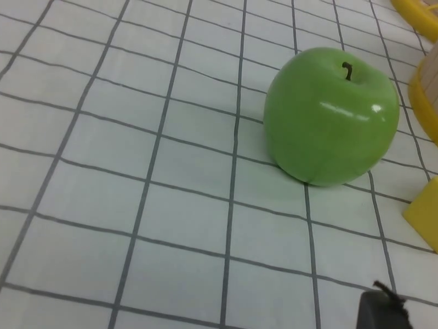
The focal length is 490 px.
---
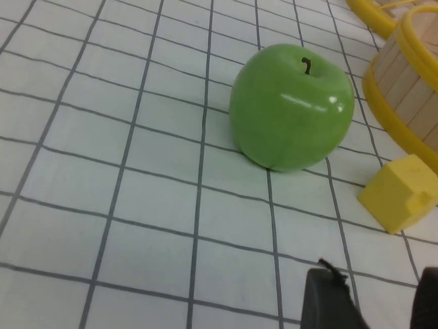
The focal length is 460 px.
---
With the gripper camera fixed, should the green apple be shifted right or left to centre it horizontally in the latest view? left
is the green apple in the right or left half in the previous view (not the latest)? right
